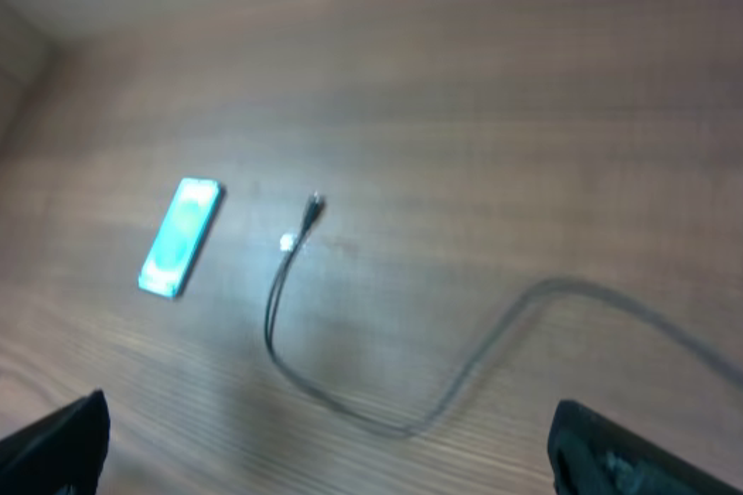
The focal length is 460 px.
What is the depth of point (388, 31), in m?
0.534
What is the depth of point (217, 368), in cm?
46.0
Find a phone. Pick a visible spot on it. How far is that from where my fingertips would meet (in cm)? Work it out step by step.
Where the fingertips would meet: pixel (328, 421), depth ≈ 9.5 cm
Phone: pixel (174, 248), depth ≈ 54.3 cm
Ahead = object depth − fingertip depth = 54.3 − 9.5 = 44.8 cm
Right of the fingertips ≈ -18.3 cm
Down from the fingertips ≈ -4.1 cm
Total distance = √(ahead² + right² + down²) = √(44.8² + (-18.3)² + (-4.1)²) = 48.6 cm
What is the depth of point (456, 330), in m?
0.374
